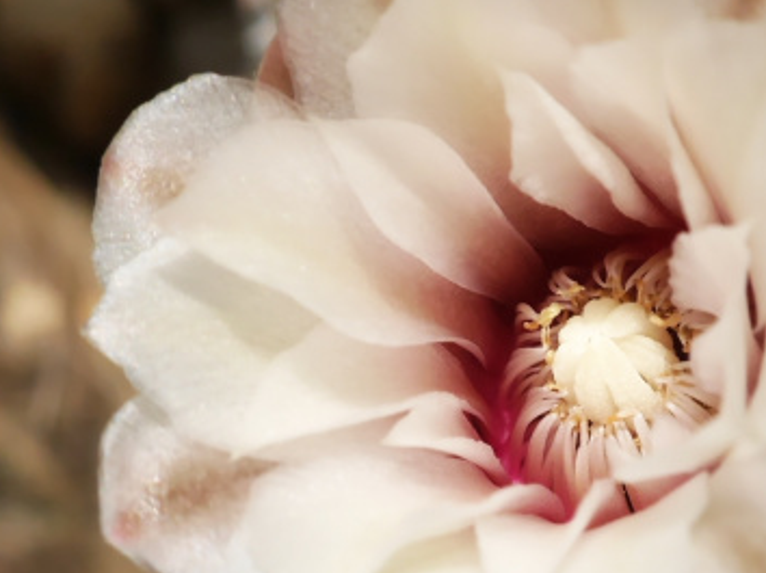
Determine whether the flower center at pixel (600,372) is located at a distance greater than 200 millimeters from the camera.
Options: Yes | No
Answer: No
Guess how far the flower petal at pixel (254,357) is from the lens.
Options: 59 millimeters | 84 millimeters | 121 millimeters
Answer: 121 millimeters
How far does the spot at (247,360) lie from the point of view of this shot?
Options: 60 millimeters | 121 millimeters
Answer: 121 millimeters
